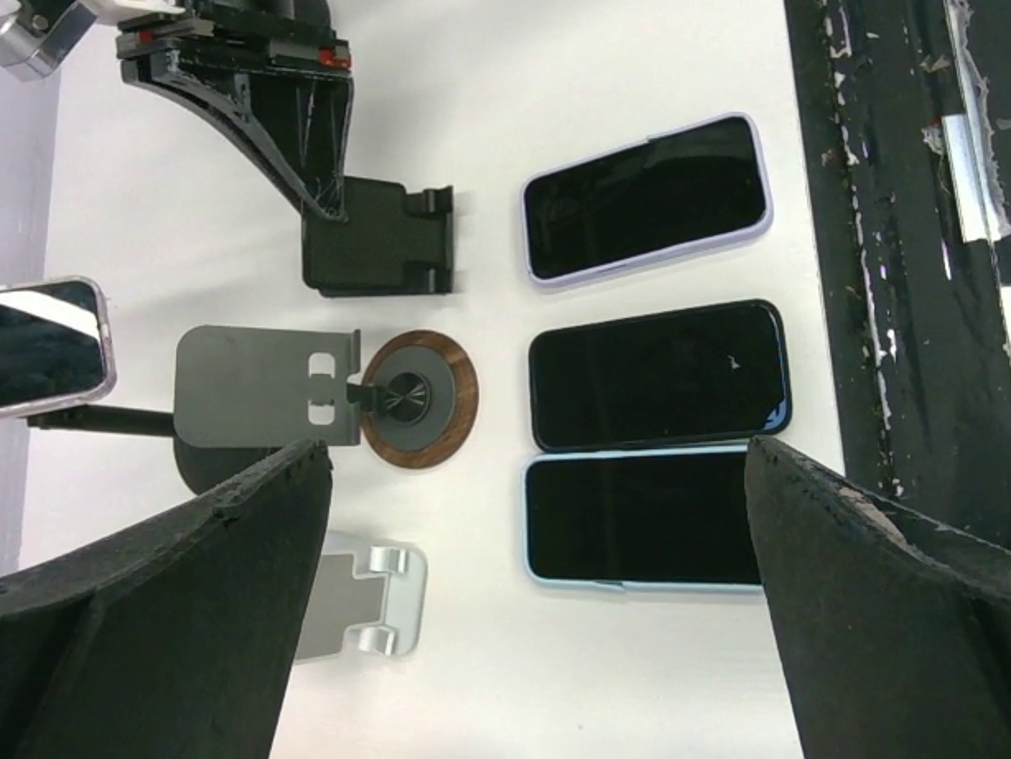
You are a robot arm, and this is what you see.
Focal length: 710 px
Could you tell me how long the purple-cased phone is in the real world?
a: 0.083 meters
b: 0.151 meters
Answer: b
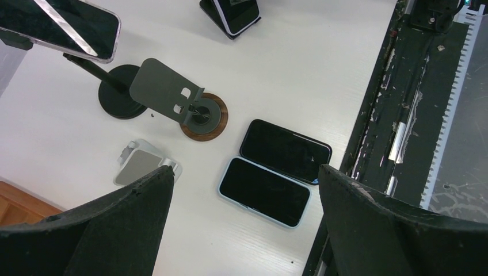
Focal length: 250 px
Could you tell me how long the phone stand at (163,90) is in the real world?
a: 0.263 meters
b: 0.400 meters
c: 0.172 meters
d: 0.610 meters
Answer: c
